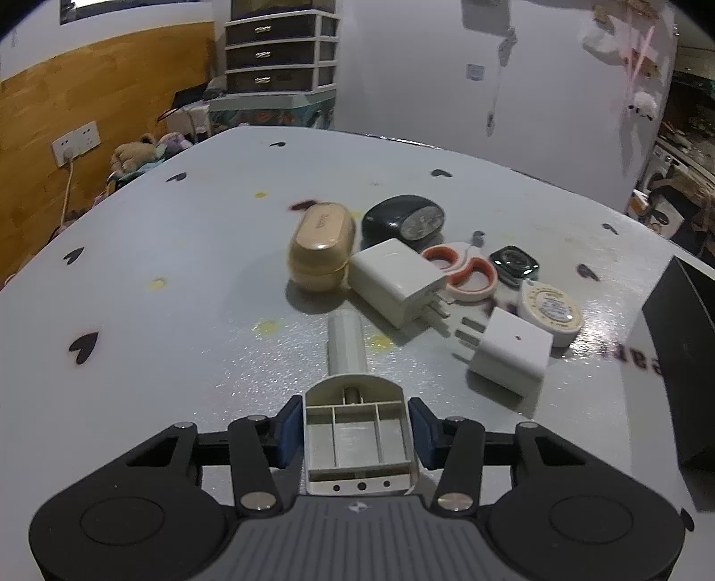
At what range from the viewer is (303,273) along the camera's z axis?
0.683 ft

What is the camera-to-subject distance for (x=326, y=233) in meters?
0.209

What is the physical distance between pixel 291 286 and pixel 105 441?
160 millimetres

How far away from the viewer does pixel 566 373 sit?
18.7 centimetres

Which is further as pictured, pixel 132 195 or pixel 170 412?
pixel 132 195

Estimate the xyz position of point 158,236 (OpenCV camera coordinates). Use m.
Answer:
(-0.189, -0.086, 0.271)

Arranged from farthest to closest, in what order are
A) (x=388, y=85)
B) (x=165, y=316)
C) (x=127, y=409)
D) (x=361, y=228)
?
(x=388, y=85), (x=361, y=228), (x=165, y=316), (x=127, y=409)

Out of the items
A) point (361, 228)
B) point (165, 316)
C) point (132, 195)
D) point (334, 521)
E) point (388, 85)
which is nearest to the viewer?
point (334, 521)

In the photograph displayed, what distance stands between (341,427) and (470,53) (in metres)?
1.126

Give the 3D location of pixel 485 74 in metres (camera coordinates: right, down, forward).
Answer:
(0.401, -0.785, 0.762)

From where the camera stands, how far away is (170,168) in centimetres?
39.6

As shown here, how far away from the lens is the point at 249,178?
1.161 ft

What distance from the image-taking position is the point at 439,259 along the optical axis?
0.257 metres

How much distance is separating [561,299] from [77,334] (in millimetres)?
361

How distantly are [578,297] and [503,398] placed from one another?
0.142m

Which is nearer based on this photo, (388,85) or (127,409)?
(127,409)

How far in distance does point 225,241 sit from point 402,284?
16.4 cm

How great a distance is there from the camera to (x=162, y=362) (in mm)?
179

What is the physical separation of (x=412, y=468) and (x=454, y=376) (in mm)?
81

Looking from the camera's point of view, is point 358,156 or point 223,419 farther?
point 358,156

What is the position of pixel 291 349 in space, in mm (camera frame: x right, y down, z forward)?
(-38, 13, 192)

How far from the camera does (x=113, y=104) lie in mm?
641

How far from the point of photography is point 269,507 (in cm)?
5.8
